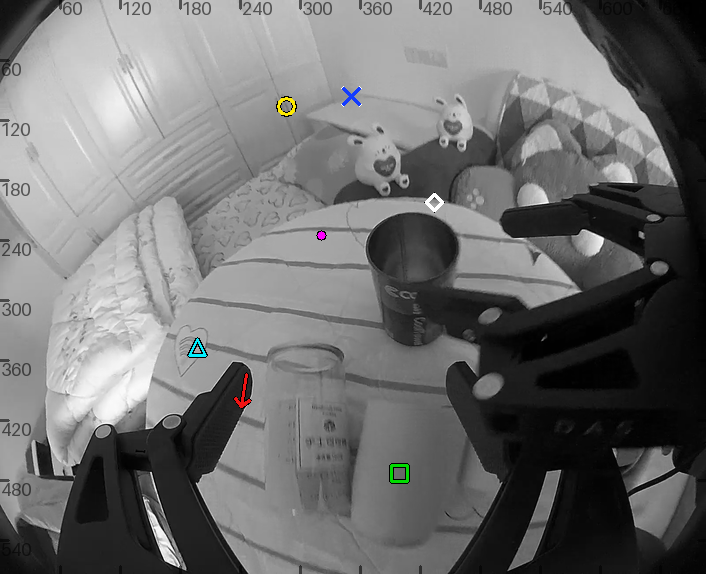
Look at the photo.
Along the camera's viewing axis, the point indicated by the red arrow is 10 centimetres out.
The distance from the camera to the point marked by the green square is 14 centimetres.
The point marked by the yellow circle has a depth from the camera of 154 centimetres.
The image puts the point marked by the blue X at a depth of 149 centimetres.
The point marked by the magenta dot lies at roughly 36 centimetres from the camera.
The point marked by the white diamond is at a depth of 35 centimetres.
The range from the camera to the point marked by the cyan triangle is 30 centimetres.
